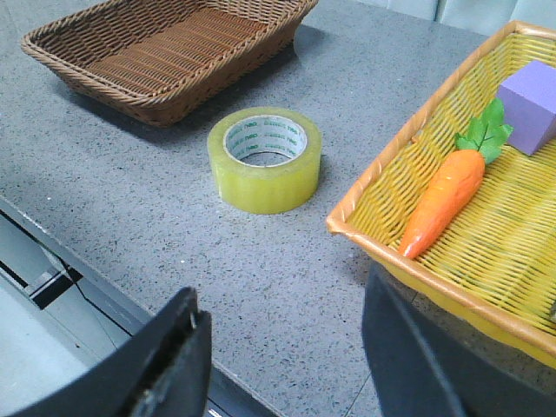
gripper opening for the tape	10.1 cm.
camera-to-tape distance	38.8 cm.
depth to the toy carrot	37.9 cm.
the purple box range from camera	41.5 cm.
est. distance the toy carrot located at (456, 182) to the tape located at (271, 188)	16.3 cm.
